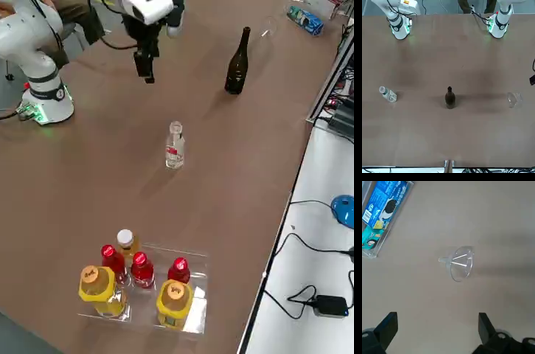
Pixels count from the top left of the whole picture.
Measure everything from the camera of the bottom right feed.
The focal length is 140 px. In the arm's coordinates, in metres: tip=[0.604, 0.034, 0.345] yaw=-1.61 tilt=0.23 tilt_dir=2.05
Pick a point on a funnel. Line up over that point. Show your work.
Funnel: at (460, 265)
Where the gripper would land: (465, 260)
Error right in the picture ≈ -0.018 m
Error up in the picture ≈ -0.016 m
Picture right, in the arm's axes = (cos(yaw), sin(yaw)) = (cos(-1.61), sin(-1.61)) = (-0.039, -0.999)
Picture up, in the arm's axes = (-sin(yaw), cos(yaw)) = (0.999, -0.039)
Move = error right × picture right + error up × picture up = -0.018 × (-0.039, -0.999) + (-0.016) × (0.999, -0.039) = (-0.015, 0.019) m
Goal = tip + move = (0.604, 0.034) + (-0.015, 0.019) = (0.589, 0.053) m
Distance to move = √((-0.015)² + 0.019²) = 0.024 m
Lined up before moving (within 0.02 m)? 0.024 ≥ 0.02, so no
